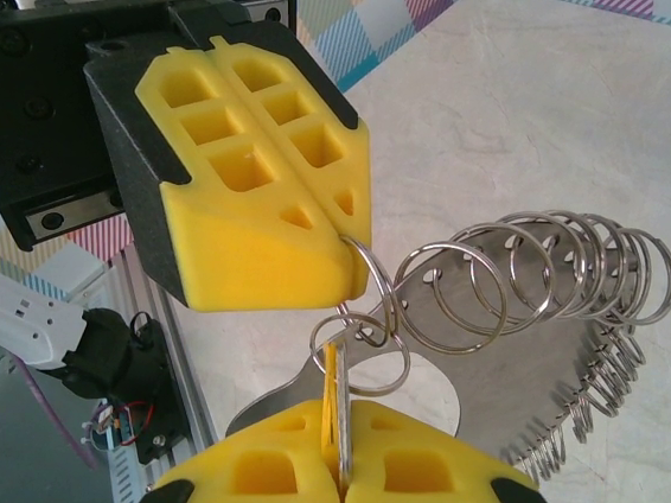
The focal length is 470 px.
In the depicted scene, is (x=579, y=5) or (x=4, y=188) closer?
(x=4, y=188)

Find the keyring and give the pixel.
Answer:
(402, 346)

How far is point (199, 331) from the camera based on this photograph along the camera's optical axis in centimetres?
61.9

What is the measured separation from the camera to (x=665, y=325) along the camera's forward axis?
37.7 centimetres

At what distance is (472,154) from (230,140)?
0.52 metres

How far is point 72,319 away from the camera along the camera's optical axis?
48.7 centimetres

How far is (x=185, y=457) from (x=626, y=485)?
0.42 metres

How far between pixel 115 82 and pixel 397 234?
1.570ft

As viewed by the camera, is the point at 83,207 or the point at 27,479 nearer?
the point at 83,207

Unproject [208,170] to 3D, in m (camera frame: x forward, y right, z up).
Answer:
(0.089, -0.024, 0.015)

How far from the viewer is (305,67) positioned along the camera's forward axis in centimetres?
11.3

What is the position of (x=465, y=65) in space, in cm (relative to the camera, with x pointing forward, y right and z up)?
(67.2, 18.7, 26.8)

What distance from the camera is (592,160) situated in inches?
19.38

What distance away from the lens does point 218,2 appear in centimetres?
11.5

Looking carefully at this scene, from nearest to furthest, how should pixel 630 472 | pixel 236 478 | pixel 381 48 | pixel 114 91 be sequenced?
pixel 236 478 < pixel 114 91 < pixel 630 472 < pixel 381 48

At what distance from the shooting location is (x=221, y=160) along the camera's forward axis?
0.301ft

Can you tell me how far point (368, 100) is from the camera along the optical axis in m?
0.73

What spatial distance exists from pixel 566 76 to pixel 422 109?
0.18m
